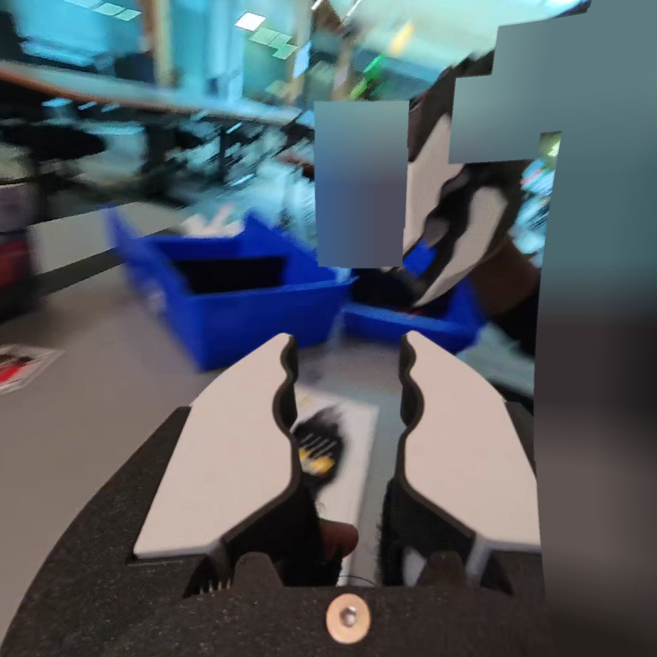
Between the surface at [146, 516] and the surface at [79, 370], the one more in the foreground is the surface at [146, 516].
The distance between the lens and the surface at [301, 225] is 361 centimeters.
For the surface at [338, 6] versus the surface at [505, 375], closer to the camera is the surface at [505, 375].
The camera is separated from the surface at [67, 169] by 266 centimeters.
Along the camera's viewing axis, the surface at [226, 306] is 39 centimeters out.
